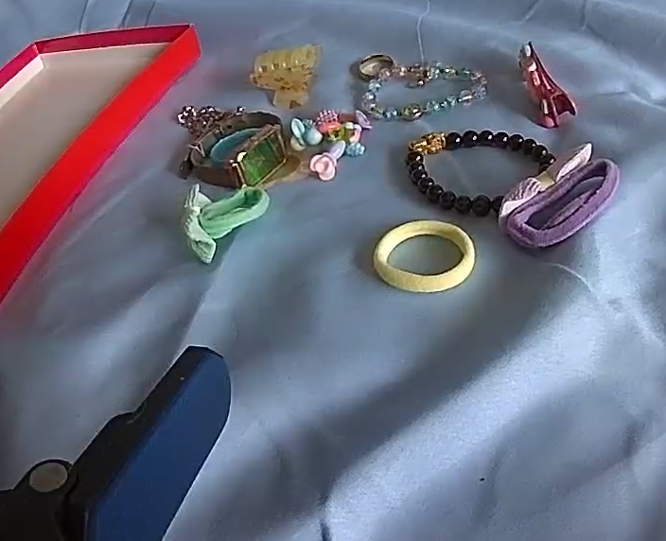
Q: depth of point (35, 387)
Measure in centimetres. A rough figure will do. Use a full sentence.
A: In this image, the depth of point (35, 387) is roughly 22 cm.
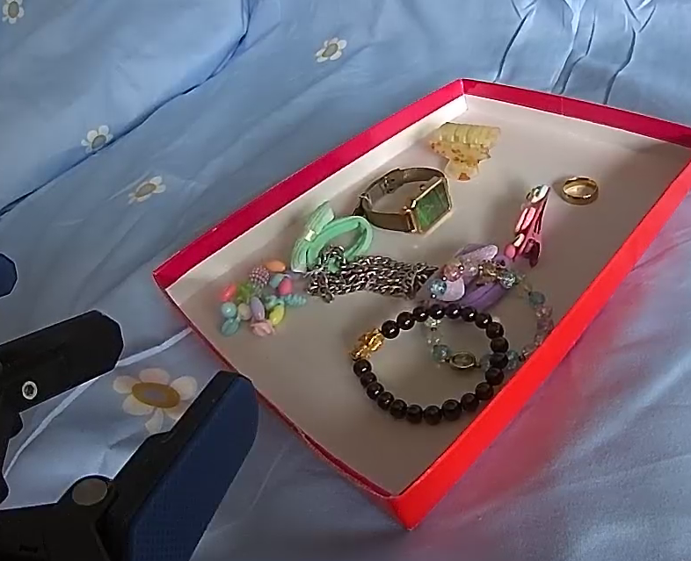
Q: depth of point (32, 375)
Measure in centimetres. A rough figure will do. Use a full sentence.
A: In this image, the depth of point (32, 375) is roughly 13 cm.
